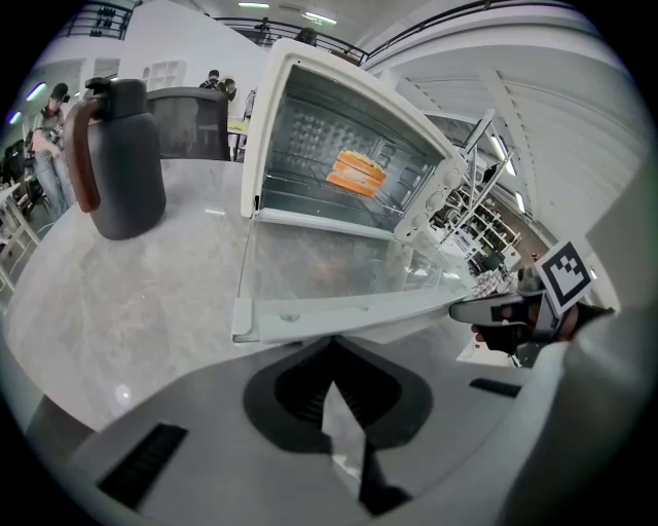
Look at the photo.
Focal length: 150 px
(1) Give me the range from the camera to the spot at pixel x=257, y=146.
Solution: about 15.8 cm
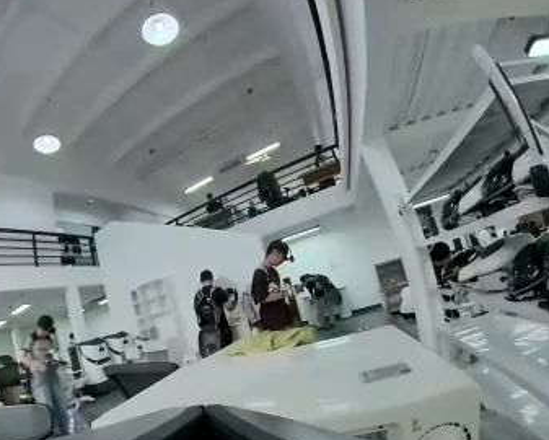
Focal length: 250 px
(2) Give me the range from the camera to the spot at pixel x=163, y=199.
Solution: about 626.7 cm
